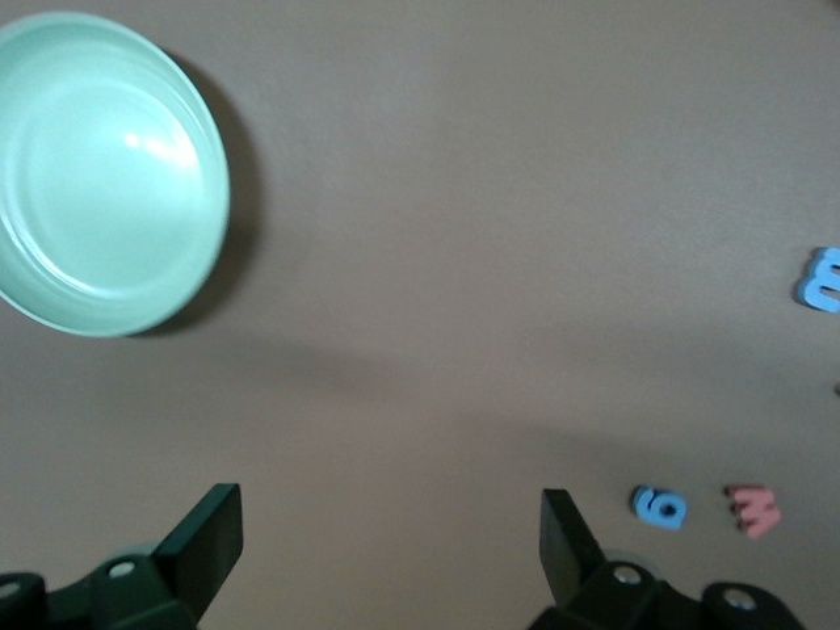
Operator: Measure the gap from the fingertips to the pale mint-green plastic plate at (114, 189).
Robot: roughly 30.7 cm
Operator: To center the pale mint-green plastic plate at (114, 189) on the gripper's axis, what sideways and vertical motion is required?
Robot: left 20.0 cm; up 13.5 cm
